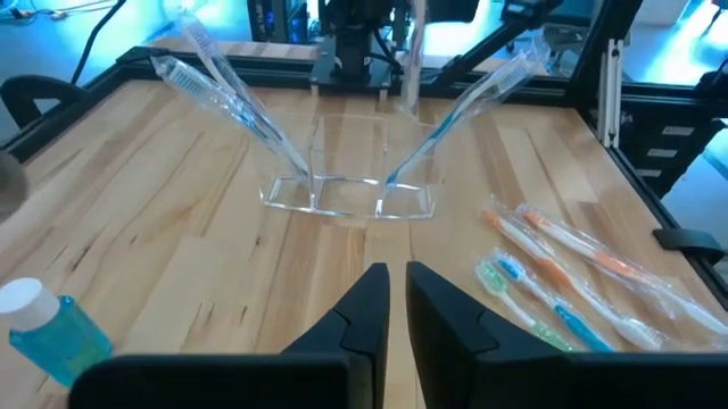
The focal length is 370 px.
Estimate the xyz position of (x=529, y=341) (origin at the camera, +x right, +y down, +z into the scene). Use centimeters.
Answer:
(2.8, 2.3, 6.2)

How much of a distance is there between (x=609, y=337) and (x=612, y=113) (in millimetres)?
352

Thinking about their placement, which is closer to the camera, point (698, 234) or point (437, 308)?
point (437, 308)

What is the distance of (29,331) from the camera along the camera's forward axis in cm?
20.6

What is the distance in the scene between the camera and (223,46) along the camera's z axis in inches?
27.75

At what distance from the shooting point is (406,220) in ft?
1.252

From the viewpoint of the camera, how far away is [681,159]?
0.616 meters

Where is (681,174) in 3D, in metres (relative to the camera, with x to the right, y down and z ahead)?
(0.554, -0.059, 0.639)

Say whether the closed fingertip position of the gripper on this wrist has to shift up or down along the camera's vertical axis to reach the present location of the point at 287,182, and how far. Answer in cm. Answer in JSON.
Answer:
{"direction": "up", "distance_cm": 4.8}

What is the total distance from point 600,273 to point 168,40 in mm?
792

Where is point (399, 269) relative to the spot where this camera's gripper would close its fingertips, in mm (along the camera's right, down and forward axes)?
(20, 37, 226)

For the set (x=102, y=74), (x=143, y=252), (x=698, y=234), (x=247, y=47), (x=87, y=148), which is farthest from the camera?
(x=247, y=47)

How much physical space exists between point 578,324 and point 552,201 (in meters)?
0.159

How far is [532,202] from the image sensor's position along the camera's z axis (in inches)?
16.15

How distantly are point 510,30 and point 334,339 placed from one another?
563 millimetres

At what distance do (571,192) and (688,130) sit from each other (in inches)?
13.24

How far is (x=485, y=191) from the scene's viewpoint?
16.59 inches

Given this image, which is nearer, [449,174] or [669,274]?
[669,274]

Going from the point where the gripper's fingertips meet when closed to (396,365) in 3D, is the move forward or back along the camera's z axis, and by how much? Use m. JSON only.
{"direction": "forward", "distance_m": 0.161}

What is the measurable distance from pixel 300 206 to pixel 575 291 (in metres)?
0.272

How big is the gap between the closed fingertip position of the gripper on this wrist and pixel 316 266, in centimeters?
23.3

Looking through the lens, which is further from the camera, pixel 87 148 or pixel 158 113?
pixel 158 113

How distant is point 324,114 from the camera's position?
1.741 feet

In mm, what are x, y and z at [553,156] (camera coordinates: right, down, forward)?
(245, -68, 481)

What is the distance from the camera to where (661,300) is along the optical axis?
31.6cm

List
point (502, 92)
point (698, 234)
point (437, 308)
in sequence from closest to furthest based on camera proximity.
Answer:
1. point (437, 308)
2. point (502, 92)
3. point (698, 234)

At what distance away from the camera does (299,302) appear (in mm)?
306
